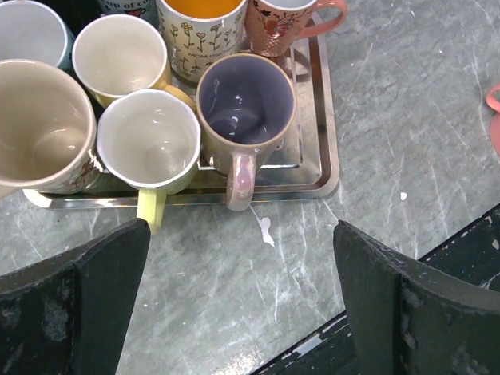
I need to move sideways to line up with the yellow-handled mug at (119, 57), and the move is 0.127 meters to the left.
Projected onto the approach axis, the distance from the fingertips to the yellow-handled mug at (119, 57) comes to 0.225 meters.
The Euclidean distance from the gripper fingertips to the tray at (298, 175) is 0.267 meters.
